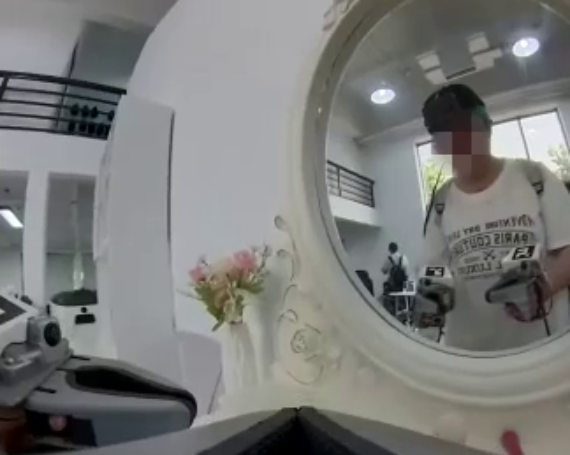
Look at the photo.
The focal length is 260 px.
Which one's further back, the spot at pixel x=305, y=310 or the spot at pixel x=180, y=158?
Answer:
the spot at pixel x=180, y=158
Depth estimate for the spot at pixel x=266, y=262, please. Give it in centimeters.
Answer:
51.8 cm
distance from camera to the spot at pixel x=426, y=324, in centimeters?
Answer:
29.8 cm
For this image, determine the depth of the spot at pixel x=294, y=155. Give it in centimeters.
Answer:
47.9 cm
